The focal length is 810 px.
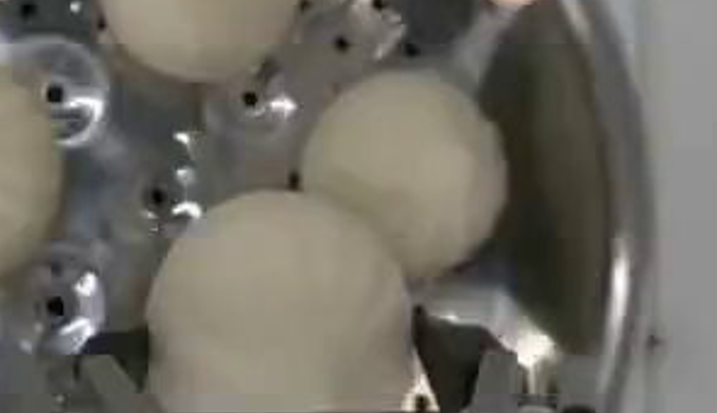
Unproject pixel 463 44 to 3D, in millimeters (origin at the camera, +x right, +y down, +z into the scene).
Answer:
(39, -61, 310)

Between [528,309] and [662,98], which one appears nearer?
[528,309]

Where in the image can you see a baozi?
(278, 331)

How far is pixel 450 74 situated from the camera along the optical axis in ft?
1.031

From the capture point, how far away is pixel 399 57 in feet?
1.042

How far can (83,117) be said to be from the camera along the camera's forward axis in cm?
27.3

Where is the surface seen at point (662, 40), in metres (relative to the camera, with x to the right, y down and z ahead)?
(0.198, -0.111, 0.553)

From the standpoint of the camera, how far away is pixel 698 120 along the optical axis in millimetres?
520

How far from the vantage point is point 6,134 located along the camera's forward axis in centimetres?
22.5

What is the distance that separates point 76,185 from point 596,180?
174 mm

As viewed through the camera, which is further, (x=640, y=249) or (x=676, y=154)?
(x=676, y=154)

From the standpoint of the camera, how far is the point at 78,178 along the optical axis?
271mm

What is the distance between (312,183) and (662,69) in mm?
344

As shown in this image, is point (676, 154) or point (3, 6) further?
point (676, 154)

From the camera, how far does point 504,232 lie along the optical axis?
11.74 inches

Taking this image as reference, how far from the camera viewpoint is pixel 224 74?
0.281 metres

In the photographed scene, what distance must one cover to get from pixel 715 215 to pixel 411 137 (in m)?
0.314

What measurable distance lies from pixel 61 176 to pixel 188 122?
57 mm
